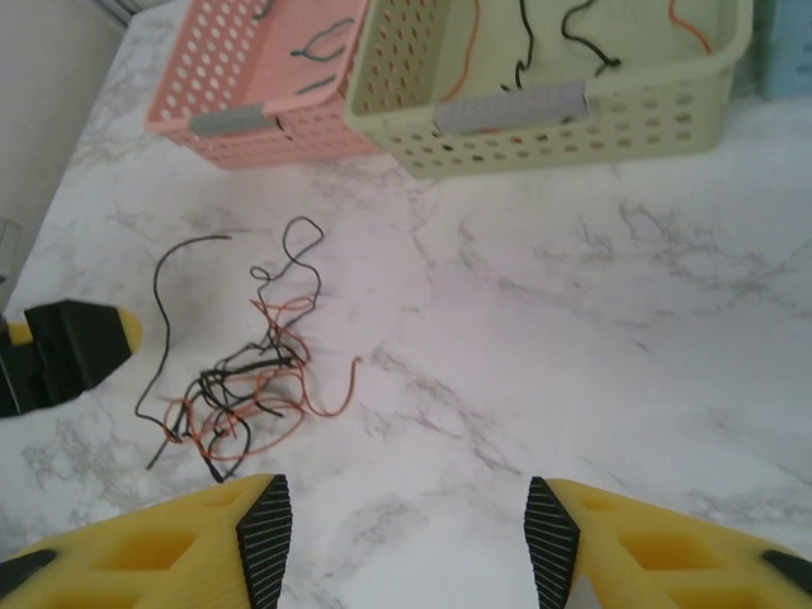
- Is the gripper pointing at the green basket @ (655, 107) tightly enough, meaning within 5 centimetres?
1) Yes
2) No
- 2
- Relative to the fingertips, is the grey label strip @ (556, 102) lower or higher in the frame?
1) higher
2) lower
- 1
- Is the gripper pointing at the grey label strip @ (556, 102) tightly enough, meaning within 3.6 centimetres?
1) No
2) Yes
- 1
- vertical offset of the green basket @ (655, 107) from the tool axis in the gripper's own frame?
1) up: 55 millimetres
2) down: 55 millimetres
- 1
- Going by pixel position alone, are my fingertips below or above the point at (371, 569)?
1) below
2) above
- 2
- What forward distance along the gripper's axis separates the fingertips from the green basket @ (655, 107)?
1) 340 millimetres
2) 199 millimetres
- 2
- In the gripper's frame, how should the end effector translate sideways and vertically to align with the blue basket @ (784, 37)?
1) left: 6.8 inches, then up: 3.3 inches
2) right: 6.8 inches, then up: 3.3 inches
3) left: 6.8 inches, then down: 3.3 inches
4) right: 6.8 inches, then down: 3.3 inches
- 2
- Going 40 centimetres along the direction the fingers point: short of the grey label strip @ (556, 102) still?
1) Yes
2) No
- 2
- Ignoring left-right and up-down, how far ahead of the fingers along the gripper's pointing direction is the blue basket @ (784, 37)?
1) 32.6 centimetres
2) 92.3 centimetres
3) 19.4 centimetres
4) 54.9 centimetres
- 3
